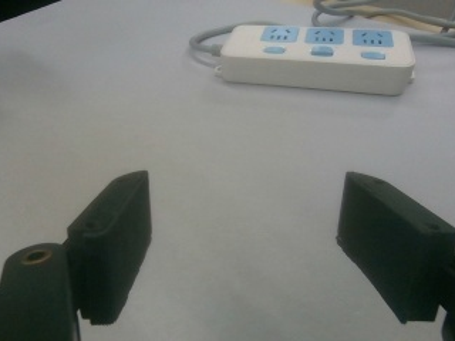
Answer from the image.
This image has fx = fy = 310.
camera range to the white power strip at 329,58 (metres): 0.264
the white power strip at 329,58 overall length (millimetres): 161
